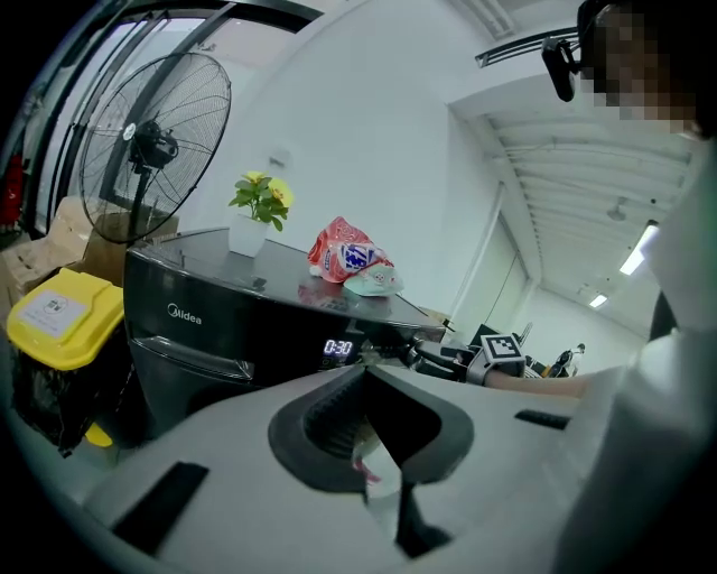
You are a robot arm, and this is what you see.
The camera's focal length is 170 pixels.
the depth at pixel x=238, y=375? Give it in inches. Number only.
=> 7
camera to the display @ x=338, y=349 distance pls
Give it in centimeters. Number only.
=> 23
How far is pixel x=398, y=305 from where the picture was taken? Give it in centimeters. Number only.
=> 41
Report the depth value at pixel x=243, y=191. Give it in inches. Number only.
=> 9
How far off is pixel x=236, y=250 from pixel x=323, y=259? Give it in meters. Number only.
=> 0.18
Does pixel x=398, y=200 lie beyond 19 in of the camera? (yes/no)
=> yes
